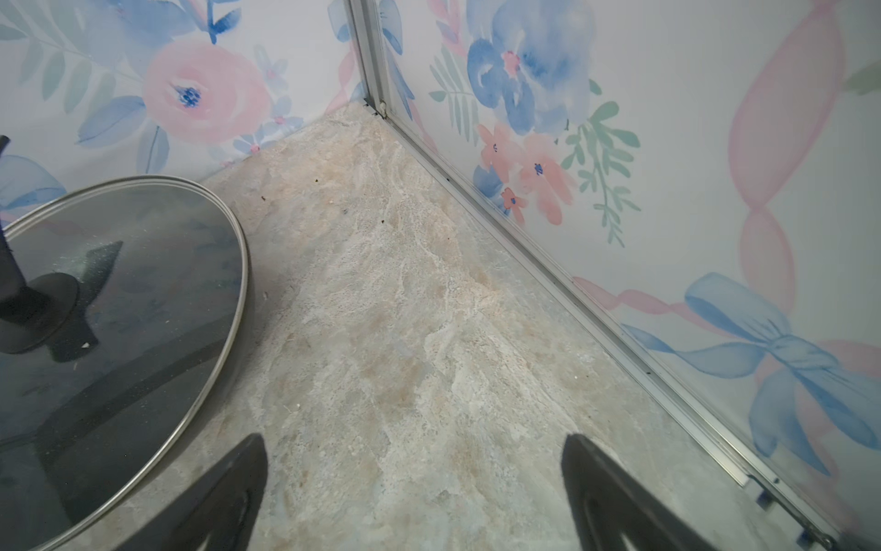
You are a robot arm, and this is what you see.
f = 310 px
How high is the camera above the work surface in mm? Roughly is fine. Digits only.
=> 315
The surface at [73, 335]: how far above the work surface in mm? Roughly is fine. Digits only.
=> 89
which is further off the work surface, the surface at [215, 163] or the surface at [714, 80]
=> surface at [714, 80]
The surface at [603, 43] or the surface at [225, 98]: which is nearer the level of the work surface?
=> surface at [225, 98]
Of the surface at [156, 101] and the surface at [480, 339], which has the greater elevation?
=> surface at [156, 101]
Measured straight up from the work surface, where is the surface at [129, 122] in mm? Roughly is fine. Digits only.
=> 90
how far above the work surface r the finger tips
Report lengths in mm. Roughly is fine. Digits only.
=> 207
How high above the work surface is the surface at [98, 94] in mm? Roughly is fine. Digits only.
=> 126
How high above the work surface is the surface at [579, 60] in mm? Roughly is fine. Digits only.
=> 174
